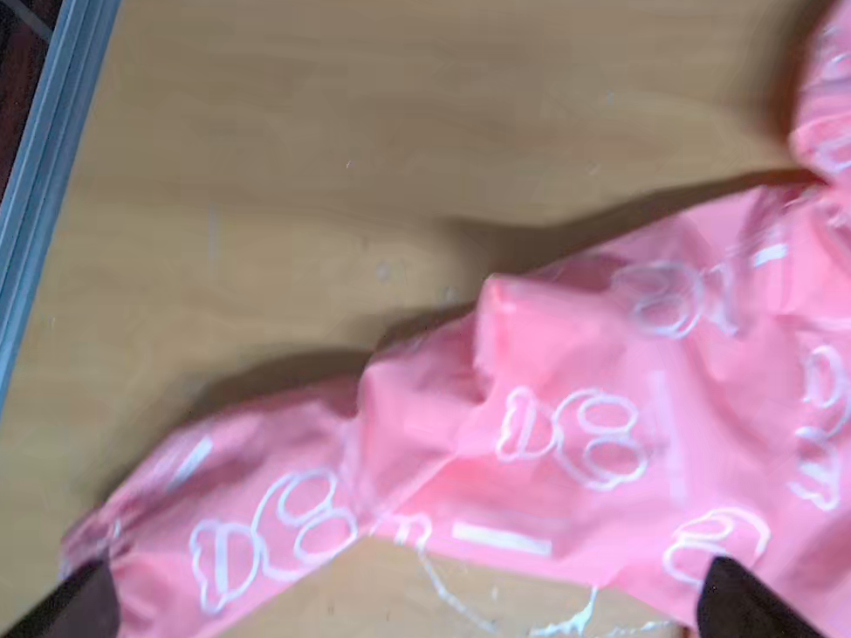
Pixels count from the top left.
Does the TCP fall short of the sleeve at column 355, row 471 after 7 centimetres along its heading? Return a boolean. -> True
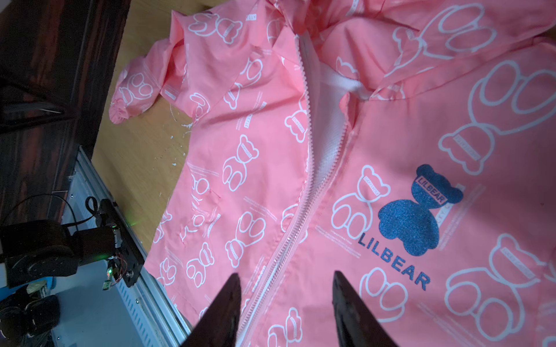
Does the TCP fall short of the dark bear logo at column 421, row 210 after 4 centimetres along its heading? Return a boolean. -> True
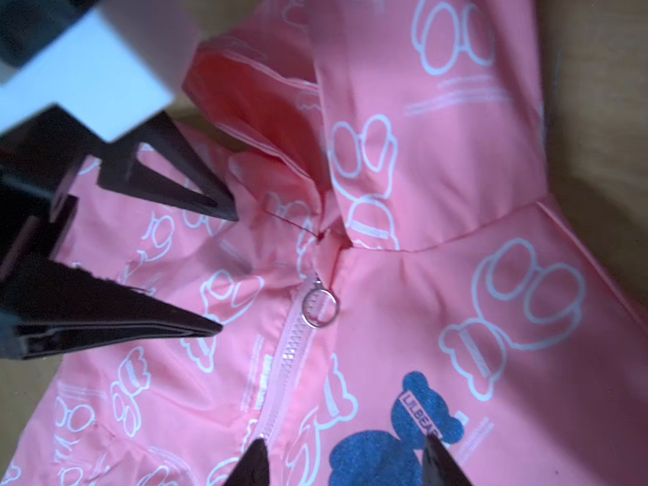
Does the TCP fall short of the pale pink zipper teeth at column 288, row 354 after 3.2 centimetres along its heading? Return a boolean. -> True
